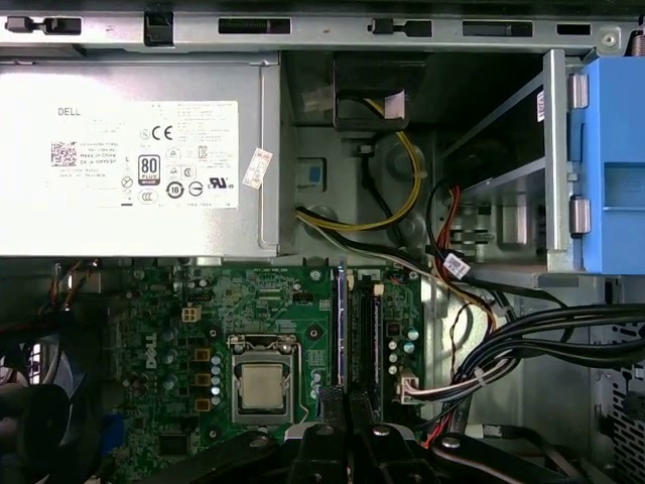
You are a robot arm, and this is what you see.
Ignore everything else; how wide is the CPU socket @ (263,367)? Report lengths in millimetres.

I'd say 44 millimetres.

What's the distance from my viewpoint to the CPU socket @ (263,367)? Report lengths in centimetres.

Approximately 29.0 centimetres.

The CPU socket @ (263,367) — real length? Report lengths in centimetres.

I'd say 6.5 centimetres.

